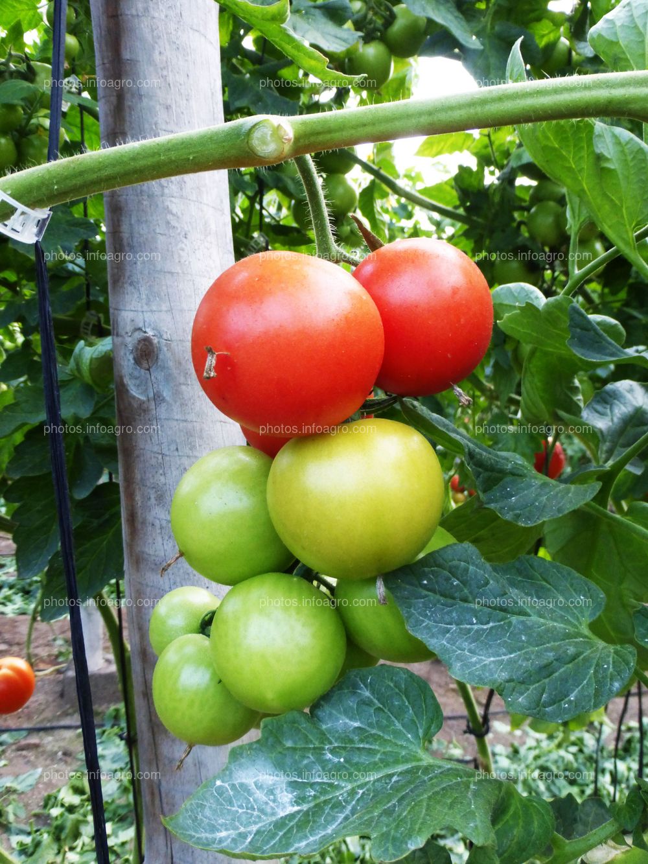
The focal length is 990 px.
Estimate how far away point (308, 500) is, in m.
0.343
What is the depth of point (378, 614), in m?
0.372
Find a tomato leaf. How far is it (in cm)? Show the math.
Position in the image: (514, 630)
Edges: (393, 571), (623, 685)
Apparent size = sqrt((623 - 393)**2 + (685 - 571)**2) = 257 px
Actual size ~ 9.6 cm
Depth = focal length * actual size / apparent size = 990 * 9.6 / 257 = 37.0 cm
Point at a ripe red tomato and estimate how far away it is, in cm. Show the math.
Position in the image: (287, 343)
Edges: (194, 322), (378, 363)
Apparent size = sqrt((378 - 194)**2 + (363 - 322)**2) = 189 px
Actual size ~ 6.4 cm
Depth = focal length * actual size / apparent size = 990 * 6.4 / 189 = 33.5 cm
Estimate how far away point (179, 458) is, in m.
0.506
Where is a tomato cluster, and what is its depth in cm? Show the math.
Position in the image: (310, 481)
Edges: (224, 741), (341, 157)
Apparent size = sqrt((341 - 224)**2 + (741 - 157)**2) = 596 px
Actual size ~ 21.5 cm
Depth = focal length * actual size / apparent size = 990 * 21.5 / 596 = 35.7 cm
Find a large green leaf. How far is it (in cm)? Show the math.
Position in the image: (342, 778)
Edges: (166, 819), (495, 780)
Apparent size = sqrt((495 - 166)**2 + (819 - 780)**2) = 331 px
Actual size ~ 11.8 cm
Depth = focal length * actual size / apparent size = 990 * 11.8 / 331 = 35.3 cm
